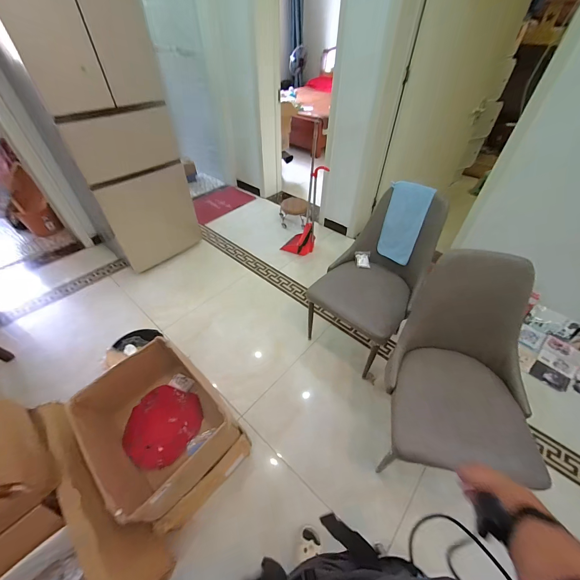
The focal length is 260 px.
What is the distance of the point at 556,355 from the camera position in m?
1.487

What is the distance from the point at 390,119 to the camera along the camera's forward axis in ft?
6.064

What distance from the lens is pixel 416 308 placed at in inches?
41.42

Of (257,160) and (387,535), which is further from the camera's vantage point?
(257,160)

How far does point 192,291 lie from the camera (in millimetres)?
1988

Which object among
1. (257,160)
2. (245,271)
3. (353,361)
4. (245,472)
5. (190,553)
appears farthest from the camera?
(257,160)

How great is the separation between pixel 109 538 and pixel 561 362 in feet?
7.150

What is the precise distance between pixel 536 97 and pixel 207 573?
2.414m

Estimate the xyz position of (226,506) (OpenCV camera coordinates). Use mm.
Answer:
(-265, 902, 1098)

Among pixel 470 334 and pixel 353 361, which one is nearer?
pixel 470 334

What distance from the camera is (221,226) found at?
245.6 centimetres

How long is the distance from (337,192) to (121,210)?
1.629 meters

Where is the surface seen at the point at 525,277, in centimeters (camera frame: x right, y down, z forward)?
(76.6, -4.1, 85.9)

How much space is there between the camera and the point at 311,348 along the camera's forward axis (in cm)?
165.3

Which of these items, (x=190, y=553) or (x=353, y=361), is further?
(x=353, y=361)

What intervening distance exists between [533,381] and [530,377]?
25mm

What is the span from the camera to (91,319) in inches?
71.52

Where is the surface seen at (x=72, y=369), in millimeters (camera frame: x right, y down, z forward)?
(-1306, 481, 1587)

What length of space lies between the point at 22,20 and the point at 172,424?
5.843 feet

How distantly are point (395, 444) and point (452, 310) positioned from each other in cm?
52.4

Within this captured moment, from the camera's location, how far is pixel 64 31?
1.164m

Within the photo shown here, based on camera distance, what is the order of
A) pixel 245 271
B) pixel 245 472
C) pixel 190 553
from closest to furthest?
pixel 190 553, pixel 245 472, pixel 245 271

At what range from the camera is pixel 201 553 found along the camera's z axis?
992 mm
